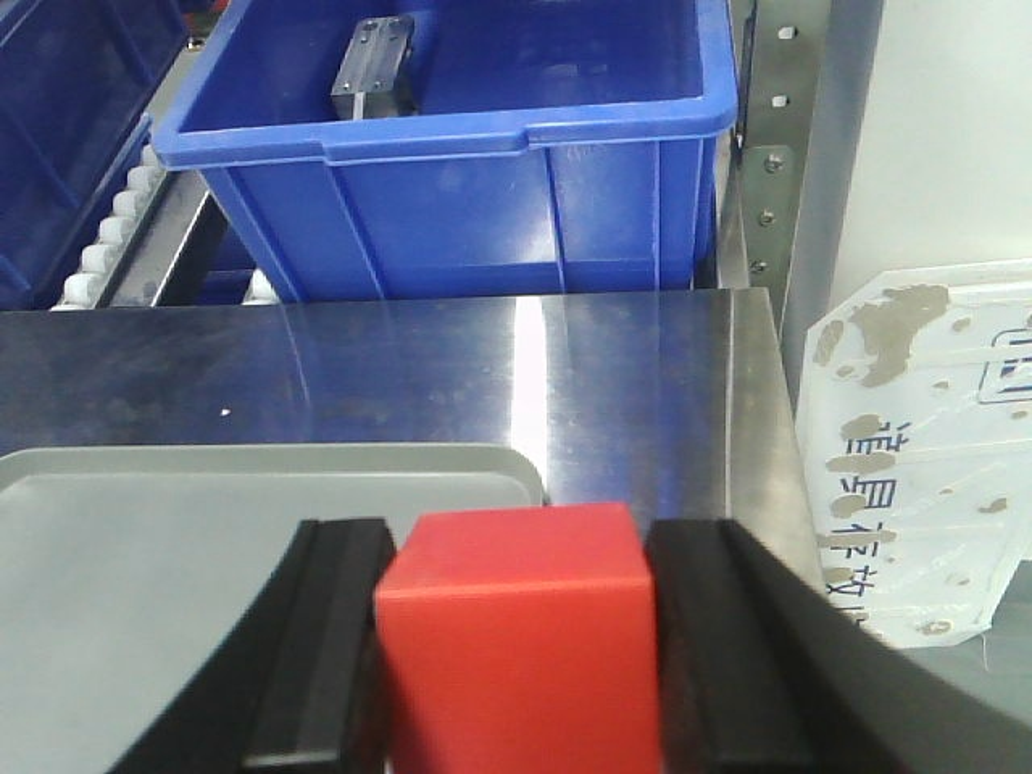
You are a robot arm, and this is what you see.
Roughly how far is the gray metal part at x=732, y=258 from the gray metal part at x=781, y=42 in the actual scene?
About 159 millimeters.

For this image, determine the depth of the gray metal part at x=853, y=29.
About 691 millimeters.

